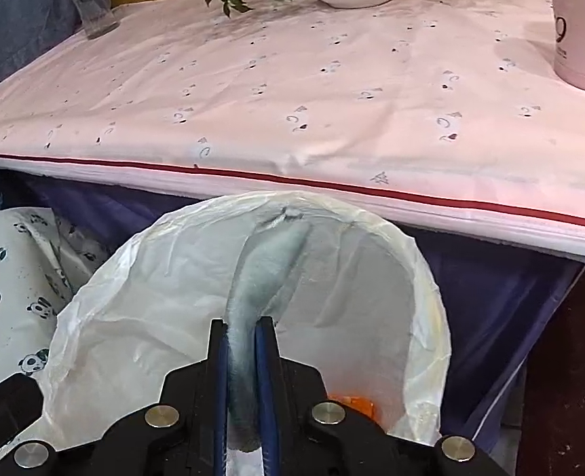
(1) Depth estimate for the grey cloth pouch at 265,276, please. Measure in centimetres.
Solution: 13.4 centimetres
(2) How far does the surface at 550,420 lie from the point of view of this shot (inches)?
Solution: 15.8 inches
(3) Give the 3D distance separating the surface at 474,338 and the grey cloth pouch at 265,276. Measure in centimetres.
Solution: 56.3 centimetres
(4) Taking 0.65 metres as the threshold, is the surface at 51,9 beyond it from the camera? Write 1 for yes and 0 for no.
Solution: 1
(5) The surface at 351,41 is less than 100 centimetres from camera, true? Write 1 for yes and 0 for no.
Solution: 1
